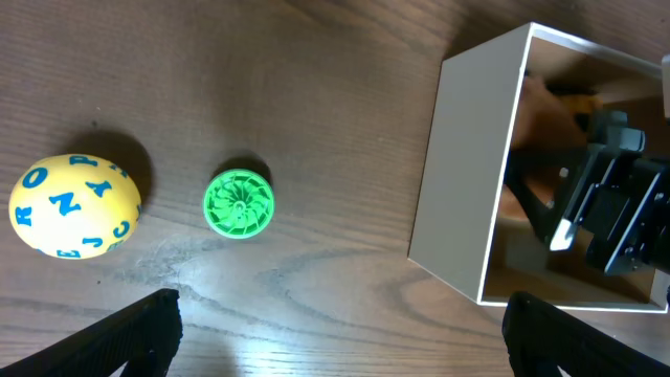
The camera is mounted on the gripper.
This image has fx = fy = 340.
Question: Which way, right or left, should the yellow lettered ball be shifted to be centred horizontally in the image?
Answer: Right.

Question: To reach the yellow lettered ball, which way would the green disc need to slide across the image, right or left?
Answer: Left.

